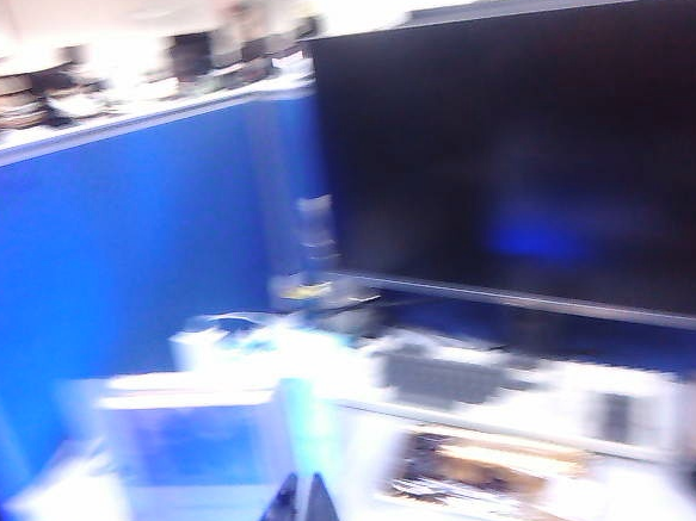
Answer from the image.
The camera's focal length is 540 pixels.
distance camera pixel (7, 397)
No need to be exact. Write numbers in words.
Seventy-two centimetres

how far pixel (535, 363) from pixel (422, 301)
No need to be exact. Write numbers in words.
Twenty-one centimetres

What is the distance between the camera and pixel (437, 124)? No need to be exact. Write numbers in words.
Seventy-three centimetres

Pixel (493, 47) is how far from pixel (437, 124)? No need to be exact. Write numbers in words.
Twelve centimetres

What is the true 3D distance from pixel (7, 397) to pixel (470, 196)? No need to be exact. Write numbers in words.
Sixty-seven centimetres

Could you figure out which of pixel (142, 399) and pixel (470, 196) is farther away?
Pixel (470, 196)

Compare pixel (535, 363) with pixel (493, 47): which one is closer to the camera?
Pixel (493, 47)

